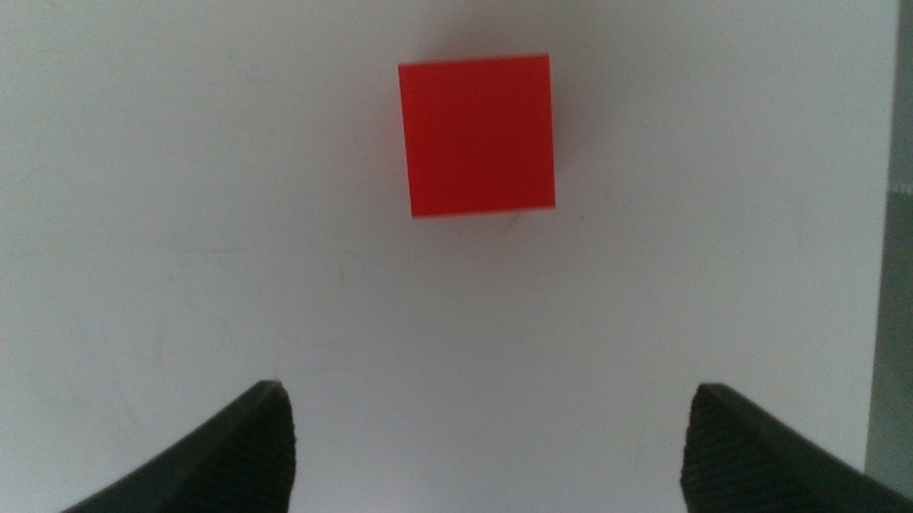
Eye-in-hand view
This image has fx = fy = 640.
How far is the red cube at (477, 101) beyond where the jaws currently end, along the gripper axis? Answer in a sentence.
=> Along the tool axis, the red cube at (477, 101) sits beyond the tool tip by 10.8 cm.
